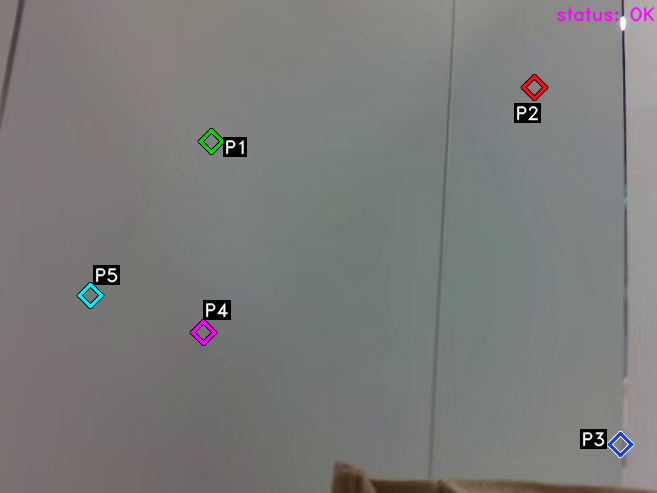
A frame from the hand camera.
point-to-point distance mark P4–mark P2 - 52 centimeters
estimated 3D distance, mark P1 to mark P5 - 14 centimeters
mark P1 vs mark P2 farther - mark P2
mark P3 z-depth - 83 centimeters
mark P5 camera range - 39 centimeters
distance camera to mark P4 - 43 centimeters
